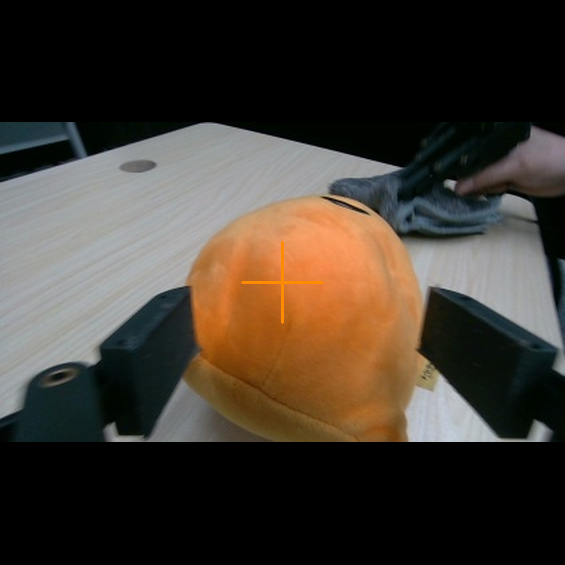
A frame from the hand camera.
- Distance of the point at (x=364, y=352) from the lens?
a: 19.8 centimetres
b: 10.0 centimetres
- b
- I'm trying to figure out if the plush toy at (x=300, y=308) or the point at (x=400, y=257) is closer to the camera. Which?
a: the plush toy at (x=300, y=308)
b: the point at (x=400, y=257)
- a
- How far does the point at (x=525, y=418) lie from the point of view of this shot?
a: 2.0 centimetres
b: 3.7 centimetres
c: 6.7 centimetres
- c
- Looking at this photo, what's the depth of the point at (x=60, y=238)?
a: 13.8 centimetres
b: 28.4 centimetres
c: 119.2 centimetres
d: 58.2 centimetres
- b
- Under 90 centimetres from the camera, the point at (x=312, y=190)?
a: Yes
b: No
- a
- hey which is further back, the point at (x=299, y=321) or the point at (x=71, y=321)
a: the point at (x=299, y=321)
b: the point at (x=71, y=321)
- b
